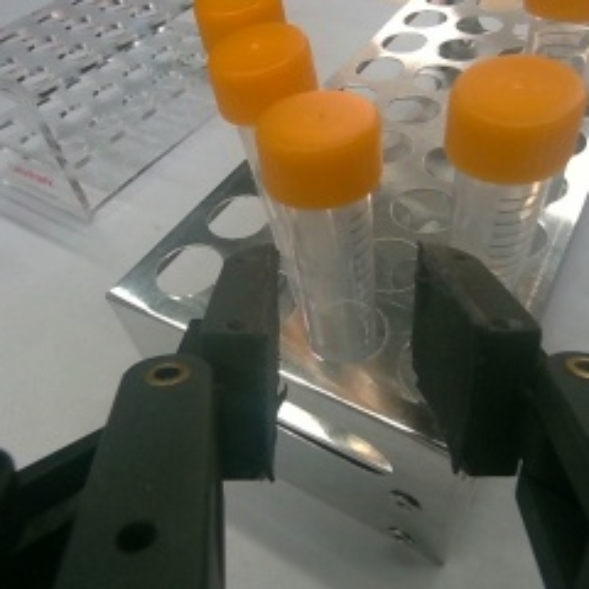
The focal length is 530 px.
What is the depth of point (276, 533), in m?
0.168
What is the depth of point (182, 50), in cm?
30.0
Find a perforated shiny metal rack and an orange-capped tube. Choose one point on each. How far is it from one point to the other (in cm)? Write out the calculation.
Perforated shiny metal rack: pixel (361, 455), depth ≈ 13.1 cm
Orange-capped tube: pixel (516, 94), depth ≈ 8.2 cm
Difference in the image plane ≈ 7.3 cm
Depth difference = 13.1 - 8.2 = 4.9 cm
Distance = √(difference in the image plane² + depth difference²) = √(7.3² + 4.9²) = 8.8 cm
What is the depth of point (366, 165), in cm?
8.6
